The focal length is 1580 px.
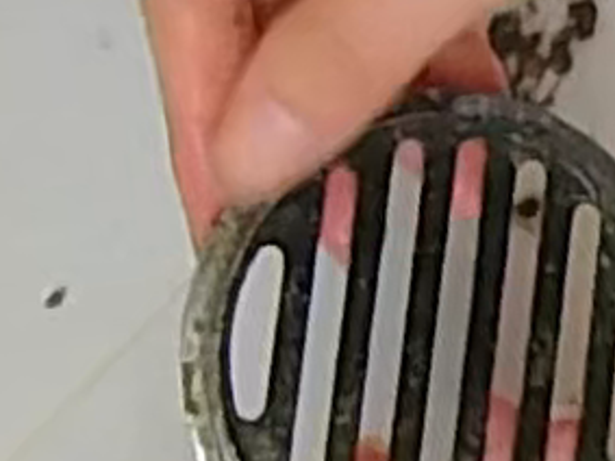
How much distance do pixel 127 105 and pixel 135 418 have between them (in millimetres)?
70

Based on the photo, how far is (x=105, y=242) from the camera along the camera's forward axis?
1.139 feet

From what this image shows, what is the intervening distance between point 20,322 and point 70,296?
12 mm

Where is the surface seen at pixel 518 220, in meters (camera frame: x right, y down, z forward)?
(0.032, -0.002, 0.247)

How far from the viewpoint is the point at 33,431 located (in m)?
0.34

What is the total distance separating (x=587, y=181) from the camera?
249 mm

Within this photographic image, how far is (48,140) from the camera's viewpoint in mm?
351

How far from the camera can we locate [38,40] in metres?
0.36

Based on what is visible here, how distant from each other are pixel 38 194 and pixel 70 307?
0.086 ft

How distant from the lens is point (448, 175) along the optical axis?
0.24 metres

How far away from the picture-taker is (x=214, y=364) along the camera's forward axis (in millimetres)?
232

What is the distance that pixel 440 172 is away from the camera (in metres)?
0.24

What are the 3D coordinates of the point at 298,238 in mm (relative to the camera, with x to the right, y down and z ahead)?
(-1, 1, 237)

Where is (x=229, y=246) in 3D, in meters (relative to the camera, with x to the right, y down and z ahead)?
(-0.012, 0.002, 0.234)

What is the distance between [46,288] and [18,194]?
22 millimetres

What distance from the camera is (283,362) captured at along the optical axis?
0.24 metres
